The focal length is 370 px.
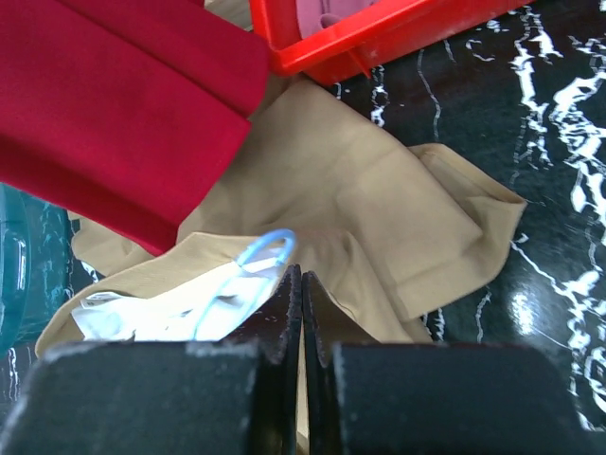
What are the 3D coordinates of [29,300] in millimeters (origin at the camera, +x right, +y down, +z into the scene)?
(-323, 81, 427)

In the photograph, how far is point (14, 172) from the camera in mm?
172

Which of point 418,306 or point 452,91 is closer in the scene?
point 418,306

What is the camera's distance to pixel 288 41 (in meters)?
0.276

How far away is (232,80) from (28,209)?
1.225 feet

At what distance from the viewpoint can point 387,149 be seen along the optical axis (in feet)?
0.865

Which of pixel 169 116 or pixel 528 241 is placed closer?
pixel 169 116

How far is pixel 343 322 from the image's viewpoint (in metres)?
0.092

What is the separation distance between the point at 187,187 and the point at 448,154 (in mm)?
179

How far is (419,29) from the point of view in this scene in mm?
251

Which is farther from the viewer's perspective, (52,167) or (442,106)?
(442,106)

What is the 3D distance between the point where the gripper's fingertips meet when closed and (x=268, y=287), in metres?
0.104

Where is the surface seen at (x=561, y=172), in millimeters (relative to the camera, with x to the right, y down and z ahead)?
(166, -39, 238)

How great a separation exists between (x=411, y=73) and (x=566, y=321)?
0.676 feet

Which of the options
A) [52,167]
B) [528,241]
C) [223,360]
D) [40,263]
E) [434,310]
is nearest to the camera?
[223,360]

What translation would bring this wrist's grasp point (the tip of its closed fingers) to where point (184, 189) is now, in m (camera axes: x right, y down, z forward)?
(-0.072, -0.045, 0.073)

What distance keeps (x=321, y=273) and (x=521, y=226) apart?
0.139 m

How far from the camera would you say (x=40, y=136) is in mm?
171

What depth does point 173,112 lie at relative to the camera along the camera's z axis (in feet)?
0.652

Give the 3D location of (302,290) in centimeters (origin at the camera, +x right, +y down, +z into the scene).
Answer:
(-0.1, 1.9, 12.2)

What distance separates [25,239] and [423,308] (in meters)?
0.437

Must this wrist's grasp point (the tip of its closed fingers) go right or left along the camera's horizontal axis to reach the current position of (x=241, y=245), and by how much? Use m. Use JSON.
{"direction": "left", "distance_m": 0.039}

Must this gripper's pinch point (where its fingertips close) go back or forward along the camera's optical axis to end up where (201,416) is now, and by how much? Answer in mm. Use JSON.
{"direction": "back", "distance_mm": 115}

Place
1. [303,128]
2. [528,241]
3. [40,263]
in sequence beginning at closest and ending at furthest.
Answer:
1. [528,241]
2. [303,128]
3. [40,263]

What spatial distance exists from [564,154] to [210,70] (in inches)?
8.92

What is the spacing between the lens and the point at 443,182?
26.4 centimetres

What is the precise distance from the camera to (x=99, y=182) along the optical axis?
0.636ft
